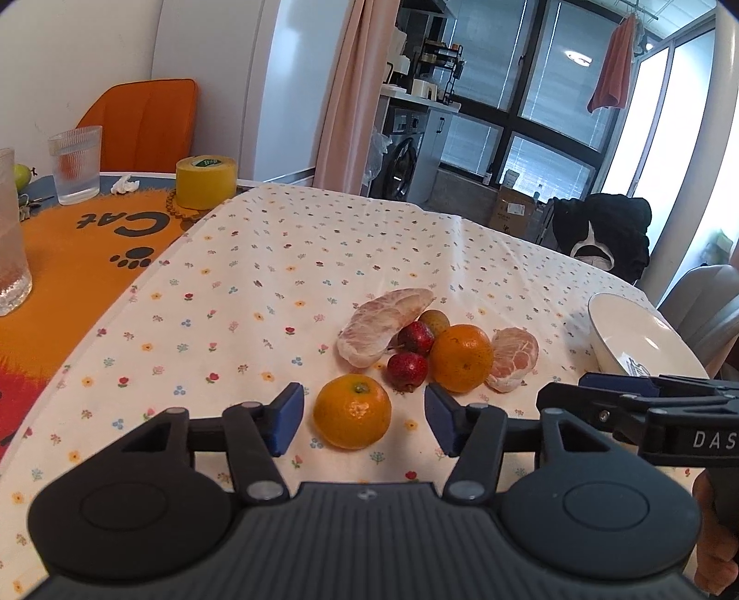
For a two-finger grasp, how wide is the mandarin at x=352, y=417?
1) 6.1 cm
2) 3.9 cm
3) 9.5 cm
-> 2
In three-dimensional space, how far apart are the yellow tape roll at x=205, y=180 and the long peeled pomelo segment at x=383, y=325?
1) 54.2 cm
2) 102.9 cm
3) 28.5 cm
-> 3
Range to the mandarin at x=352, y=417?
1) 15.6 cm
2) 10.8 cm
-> 1
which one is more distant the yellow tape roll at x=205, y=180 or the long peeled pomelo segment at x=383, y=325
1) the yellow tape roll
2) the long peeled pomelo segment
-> 1
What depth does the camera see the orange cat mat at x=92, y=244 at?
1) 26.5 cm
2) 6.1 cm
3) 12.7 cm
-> 1
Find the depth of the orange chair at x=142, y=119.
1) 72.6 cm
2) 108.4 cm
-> 1
